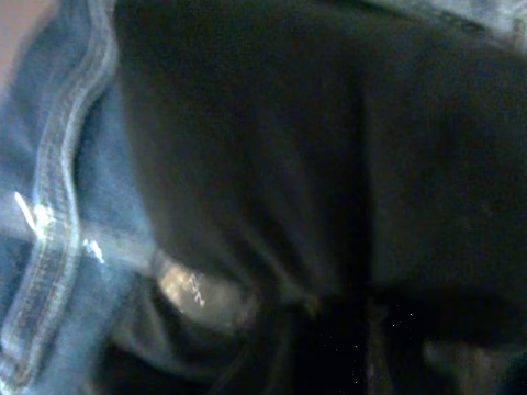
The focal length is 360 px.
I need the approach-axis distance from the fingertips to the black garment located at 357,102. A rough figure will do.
1 centimeter

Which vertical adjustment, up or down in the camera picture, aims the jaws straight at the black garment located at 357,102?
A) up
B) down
A) up

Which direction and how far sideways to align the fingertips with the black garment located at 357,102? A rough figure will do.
1 centimeter to the right

